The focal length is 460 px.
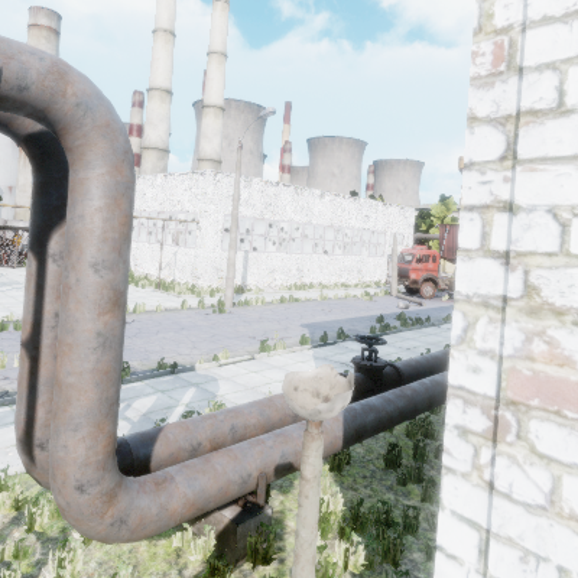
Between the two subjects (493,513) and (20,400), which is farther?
(20,400)

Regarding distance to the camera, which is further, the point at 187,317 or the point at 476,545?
the point at 187,317

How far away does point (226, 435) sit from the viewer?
689 cm

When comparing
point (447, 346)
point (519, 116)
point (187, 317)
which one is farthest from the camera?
point (187, 317)

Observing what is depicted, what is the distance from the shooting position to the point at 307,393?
2230 mm

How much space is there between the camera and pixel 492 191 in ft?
8.53

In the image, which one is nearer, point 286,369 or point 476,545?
point 476,545

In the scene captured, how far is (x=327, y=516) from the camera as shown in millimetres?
6630

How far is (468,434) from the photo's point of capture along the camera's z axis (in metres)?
2.78

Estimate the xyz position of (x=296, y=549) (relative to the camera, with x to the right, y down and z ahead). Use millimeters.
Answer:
(33, 1116, 2161)

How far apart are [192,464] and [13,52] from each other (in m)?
4.49

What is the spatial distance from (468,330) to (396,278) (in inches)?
1347

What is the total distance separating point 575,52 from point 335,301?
2846 cm

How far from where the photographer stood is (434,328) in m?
23.1

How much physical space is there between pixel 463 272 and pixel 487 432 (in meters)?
0.90

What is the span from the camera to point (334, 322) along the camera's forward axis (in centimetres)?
2264

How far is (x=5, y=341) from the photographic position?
14910 mm

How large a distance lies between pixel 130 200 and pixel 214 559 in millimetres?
4059

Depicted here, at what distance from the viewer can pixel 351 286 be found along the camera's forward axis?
38865 millimetres

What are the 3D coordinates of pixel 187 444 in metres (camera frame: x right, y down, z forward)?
(-1.36, 2.02, 6.43)

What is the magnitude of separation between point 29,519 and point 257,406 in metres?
3.25

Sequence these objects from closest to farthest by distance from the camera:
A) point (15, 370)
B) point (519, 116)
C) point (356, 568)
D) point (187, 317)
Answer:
point (519, 116) → point (356, 568) → point (15, 370) → point (187, 317)

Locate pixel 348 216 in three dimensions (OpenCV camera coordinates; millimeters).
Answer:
(5260, -6581, 40225)
